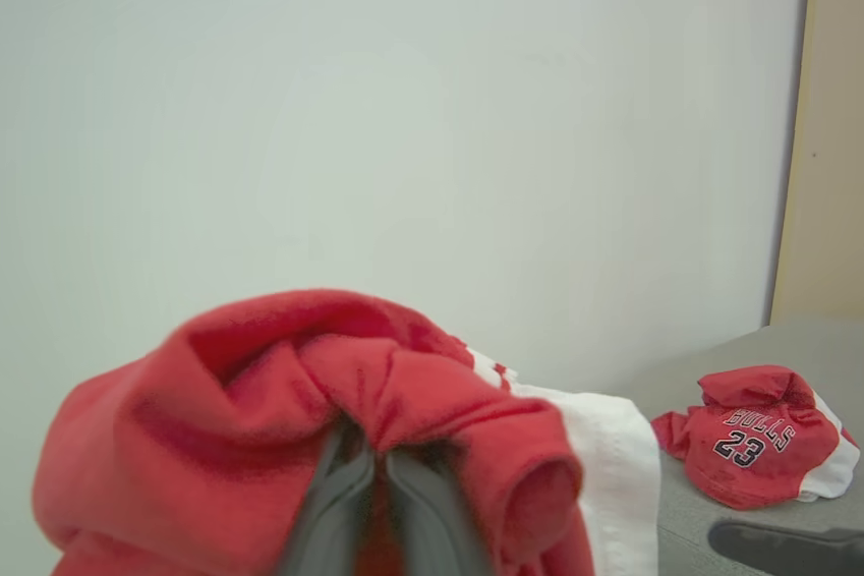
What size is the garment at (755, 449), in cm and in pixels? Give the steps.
Actual size ≈ 13.7 cm
Edges: (705, 493), (819, 395)
Apparent size = √((819 − 705)² + (493 − 395)²) = 150 px
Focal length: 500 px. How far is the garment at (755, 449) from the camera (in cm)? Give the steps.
Distance from the camera = focal length × actual size / apparent size = 500 × 13.7 / 150 = 45.7 cm
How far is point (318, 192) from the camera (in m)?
0.56
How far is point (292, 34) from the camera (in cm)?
50.0
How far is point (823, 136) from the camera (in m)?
1.07
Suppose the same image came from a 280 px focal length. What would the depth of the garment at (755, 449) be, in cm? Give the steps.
Distance from the camera = focal length × actual size / apparent size = 280 × 13.7 / 150 = 25.6 cm
